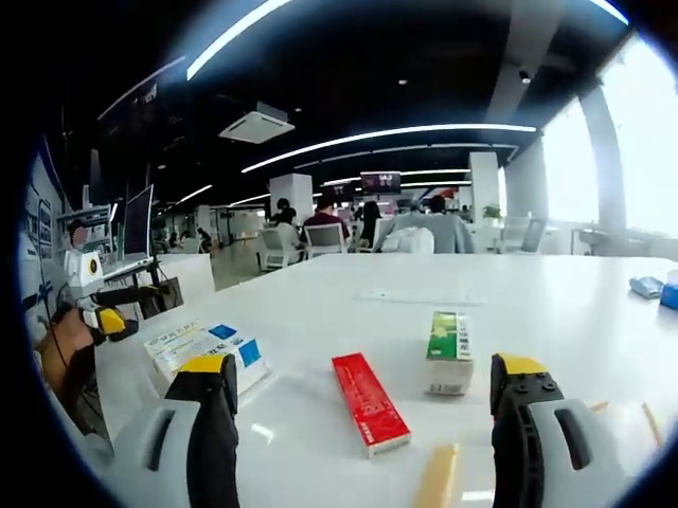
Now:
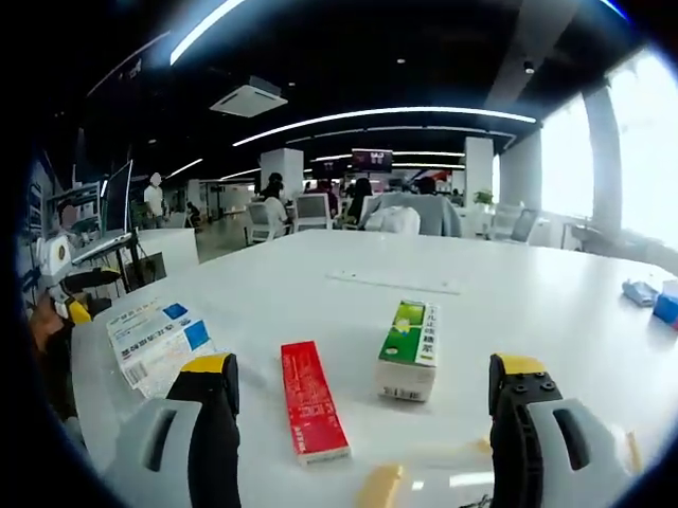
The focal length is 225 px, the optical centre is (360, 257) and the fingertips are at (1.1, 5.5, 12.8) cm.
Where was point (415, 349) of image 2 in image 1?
[454, 349]
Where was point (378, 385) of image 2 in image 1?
[426, 383]
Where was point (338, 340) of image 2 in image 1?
[381, 350]
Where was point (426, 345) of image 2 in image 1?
[463, 345]
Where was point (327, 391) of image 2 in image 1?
[383, 391]
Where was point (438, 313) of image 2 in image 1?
[466, 321]
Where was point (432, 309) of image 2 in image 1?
[462, 318]
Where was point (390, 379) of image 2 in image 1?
[437, 375]
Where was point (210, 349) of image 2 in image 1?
[260, 366]
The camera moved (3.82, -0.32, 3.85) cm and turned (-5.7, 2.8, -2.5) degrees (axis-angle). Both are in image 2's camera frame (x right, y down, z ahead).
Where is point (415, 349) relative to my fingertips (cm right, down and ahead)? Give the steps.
In image 1: (454, 349)
Lens distortion: too large to triangulate
Depth by eye ≈ 18.6 cm
Right of the camera ≈ 4.9 cm
Down from the camera ≈ 8.2 cm
From the fingertips = (right, down, depth) - fingertips = (4.9, 8.2, 18.6) - (1.1, 5.5, 12.8) = (3.8, 2.7, 5.8) cm
Between the fingers? no
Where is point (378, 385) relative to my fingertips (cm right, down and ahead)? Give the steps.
In image 1: (426, 383)
Lens distortion: too large to triangulate
Depth by eye ≈ 18.7 cm
Right of the camera ≈ 1.7 cm
Down from the camera ≈ 12.1 cm
From the fingertips = (right, down, depth) - fingertips = (1.7, 12.1, 18.7) - (1.1, 5.5, 12.8) = (0.6, 6.6, 5.9) cm
Between the fingers? no
